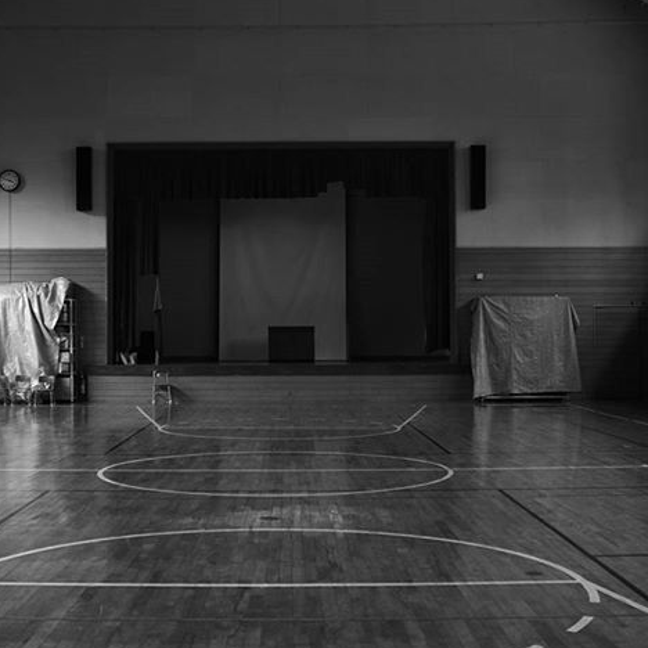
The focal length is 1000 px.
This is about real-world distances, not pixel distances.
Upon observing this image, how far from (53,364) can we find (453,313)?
614cm

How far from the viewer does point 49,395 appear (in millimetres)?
14896

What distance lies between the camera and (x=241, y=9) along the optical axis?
15.5 meters

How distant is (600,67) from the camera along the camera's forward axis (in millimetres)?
15710

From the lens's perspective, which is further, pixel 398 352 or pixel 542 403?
pixel 398 352

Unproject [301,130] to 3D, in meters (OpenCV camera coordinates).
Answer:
(-0.36, -3.02, 15.51)

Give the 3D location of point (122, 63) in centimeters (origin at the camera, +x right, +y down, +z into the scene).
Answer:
(-317, -411, 1544)

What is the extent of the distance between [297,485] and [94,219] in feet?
30.4

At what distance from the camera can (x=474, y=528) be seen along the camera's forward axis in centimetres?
574

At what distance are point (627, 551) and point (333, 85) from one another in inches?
455

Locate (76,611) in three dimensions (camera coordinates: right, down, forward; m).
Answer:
(-0.99, 1.15, 4.03)

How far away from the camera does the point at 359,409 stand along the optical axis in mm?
13934

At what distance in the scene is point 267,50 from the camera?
50.8 ft

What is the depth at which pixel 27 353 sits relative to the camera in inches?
581

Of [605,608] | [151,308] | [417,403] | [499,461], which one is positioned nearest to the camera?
[605,608]

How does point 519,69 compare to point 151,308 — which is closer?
point 519,69

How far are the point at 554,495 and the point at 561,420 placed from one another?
577 cm

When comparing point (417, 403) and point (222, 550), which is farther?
point (417, 403)

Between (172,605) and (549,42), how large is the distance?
1351cm

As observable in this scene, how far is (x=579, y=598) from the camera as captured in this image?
4255 mm

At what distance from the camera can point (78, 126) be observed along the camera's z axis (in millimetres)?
15418

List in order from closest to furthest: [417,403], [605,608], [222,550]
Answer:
[605,608]
[222,550]
[417,403]

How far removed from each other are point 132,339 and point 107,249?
173 cm
